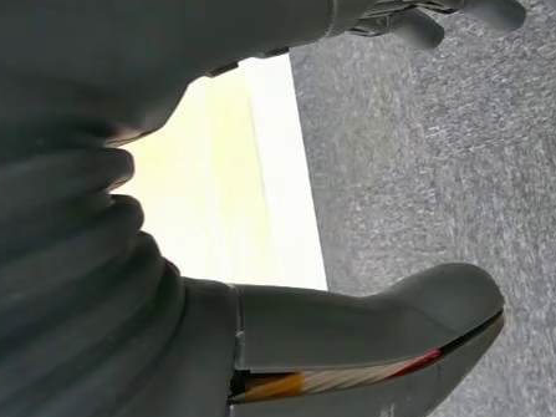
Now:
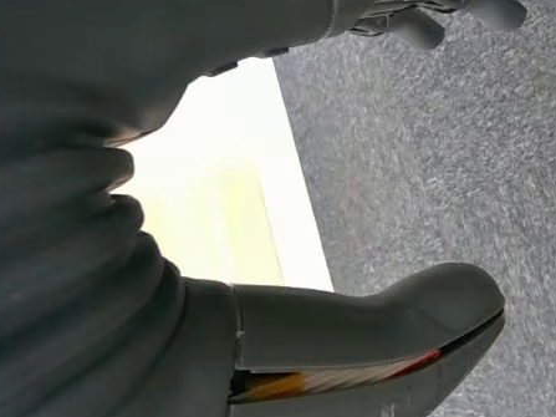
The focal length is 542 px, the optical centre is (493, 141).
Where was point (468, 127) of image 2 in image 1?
[480, 80]
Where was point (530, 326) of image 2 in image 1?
[517, 291]
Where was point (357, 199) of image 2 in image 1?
[351, 136]
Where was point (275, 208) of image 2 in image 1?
[264, 133]
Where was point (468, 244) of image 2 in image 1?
[463, 199]
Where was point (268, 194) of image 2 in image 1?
[257, 117]
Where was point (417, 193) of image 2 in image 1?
[416, 139]
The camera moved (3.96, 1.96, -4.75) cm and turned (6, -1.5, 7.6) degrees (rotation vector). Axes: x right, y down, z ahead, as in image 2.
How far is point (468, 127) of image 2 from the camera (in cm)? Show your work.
In image 1: (480, 80)
Lens distortion: small
With the camera's turn undone = (480, 80) rotated by (-6, 1.5, -7.6) degrees = (490, 138)
Shift in x = 490 − 468 = 22 px
Pixels from centre = 490 − 493 = -3 px
Depth = (focal length × move right − pixels from centre × move ahead) ÷ shift = (542 × 3.96 − (-3) × (-4.75)) ÷ 22 = (2146.32 − 14.25) ÷ 22 = 2132.07 ÷ 22 = 96.9 cm
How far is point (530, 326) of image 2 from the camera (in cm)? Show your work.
In image 1: (517, 291)
Lens distortion: small
With the camera's turn undone = (517, 291) rotated by (-6, 1.5, -7.6) degrees = (557, 349)
Shift in x = 557 − 530 = 27 px
Pixels from centre = 557 − 493 = 64 px
Depth = (focal length × move right − pixels from centre × move ahead) ÷ shift = (542 × 3.96 − 64 × (-4.75)) ÷ 27 = (2146.32 − (-304)) ÷ 27 = 2450.32 ÷ 27 = 90.8 cm
